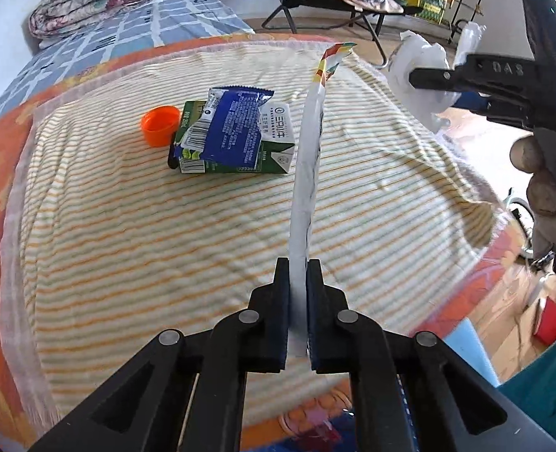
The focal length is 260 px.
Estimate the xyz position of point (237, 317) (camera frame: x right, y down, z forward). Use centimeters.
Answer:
(-1.4, 3.0, 8.1)

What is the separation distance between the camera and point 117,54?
44.9 cm

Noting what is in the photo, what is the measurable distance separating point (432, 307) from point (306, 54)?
44.5cm

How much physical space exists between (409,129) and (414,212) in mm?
151

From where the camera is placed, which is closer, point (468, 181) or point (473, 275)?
point (473, 275)

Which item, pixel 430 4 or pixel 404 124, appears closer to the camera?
pixel 404 124

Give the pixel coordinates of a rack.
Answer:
[472,11]

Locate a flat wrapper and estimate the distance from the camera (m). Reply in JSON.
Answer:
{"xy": [310, 155], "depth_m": 0.112}

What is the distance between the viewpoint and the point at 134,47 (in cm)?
46.6

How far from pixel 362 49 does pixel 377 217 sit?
58.82 inches

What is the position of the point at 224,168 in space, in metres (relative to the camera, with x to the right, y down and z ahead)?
(-0.051, -0.053, 0.231)

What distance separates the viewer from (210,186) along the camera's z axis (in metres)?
0.229

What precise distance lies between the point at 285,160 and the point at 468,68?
0.173m

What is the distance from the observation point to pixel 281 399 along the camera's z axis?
0.506ft

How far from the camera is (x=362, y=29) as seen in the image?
56.60 inches

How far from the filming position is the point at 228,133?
19.5 cm

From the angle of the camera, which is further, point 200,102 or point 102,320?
point 200,102

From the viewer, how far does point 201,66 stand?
335 millimetres

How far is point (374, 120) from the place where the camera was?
31.1 centimetres
